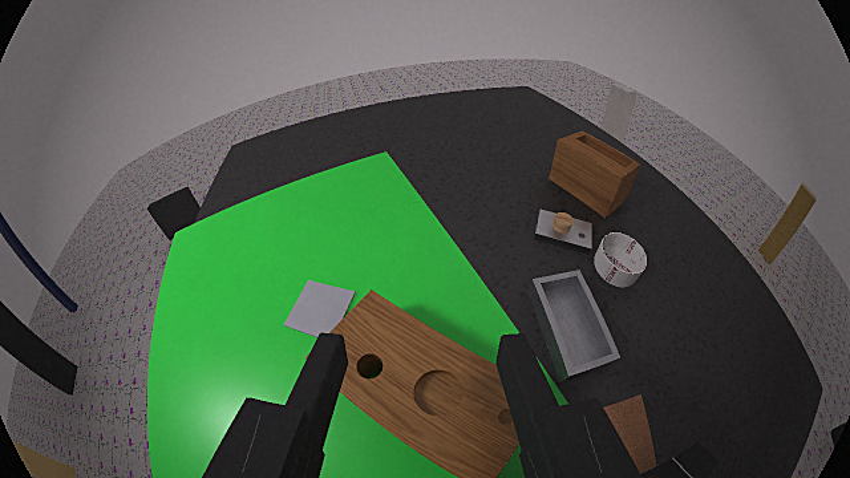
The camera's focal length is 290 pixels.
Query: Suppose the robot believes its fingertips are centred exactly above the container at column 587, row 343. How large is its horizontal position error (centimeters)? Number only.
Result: 13.5
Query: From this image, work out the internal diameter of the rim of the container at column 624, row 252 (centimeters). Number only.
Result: 5.6
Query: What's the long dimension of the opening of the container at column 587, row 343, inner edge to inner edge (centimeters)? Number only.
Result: 8.2
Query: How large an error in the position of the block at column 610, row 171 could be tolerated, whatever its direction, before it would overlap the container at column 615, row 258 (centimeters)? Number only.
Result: 5.2
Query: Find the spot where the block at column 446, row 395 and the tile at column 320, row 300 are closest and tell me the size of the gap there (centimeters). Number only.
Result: 1.4
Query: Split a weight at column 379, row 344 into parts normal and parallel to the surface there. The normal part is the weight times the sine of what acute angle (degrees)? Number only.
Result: 90
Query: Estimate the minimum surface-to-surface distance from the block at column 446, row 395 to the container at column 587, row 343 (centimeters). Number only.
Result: 2.9
